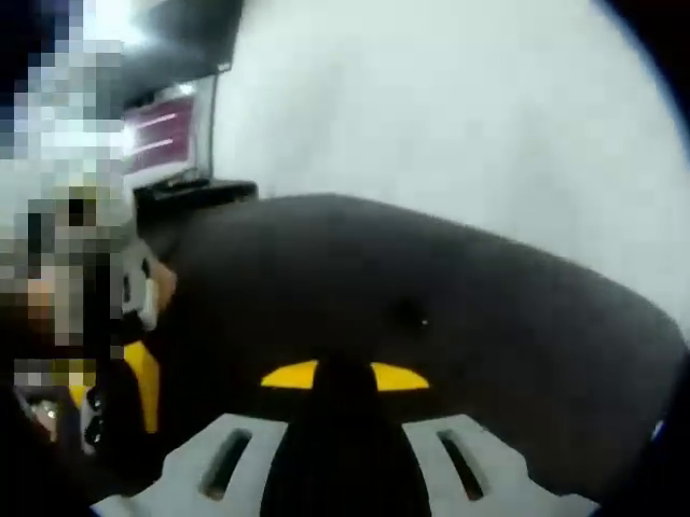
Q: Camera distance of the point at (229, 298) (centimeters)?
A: 17.8 centimetres
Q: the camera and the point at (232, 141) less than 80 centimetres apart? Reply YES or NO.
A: NO
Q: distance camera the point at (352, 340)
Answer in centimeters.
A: 14.5 centimetres
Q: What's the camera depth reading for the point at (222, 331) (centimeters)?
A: 14.1 centimetres
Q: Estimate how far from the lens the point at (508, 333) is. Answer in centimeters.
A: 14.4 centimetres
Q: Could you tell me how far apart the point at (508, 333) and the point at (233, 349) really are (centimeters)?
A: 20.6 centimetres
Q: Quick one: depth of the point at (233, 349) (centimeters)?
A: 12.7 centimetres
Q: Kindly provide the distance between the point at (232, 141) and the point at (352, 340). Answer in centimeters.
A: 169.5 centimetres
